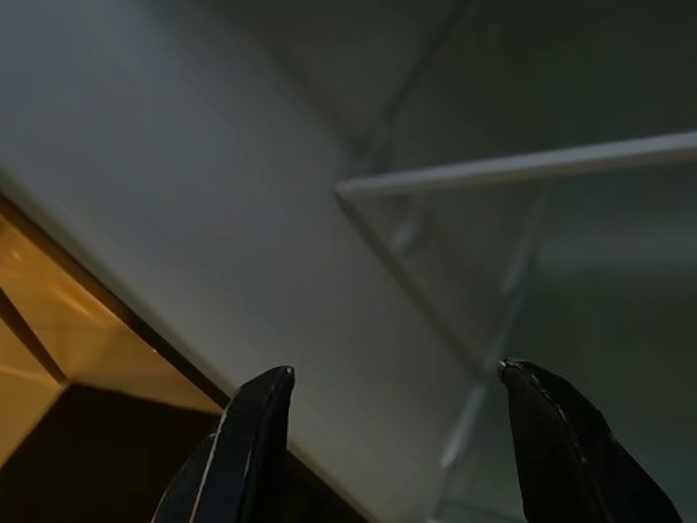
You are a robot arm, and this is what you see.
Depth reading at the spot at pixel [300, 352]?
Options: 62 cm | 29 cm
29 cm

Straight-line distance, the spot at pixel [478, 49] to the spot at pixel [158, 102]?
Options: 26 cm | 12 cm
26 cm

So how far away from us is the spot at pixel [218, 241] in this picture?
Options: 53 cm | 26 cm | 110 cm | 227 cm
26 cm

Compute the depth of the spot at pixel [158, 102] in camera coordinates.
Options: 90 cm | 36 cm | 23 cm | 57 cm
23 cm

Give the depth of the spot at pixel [133, 247] relative to the camera.
Options: 15 cm | 22 cm
22 cm

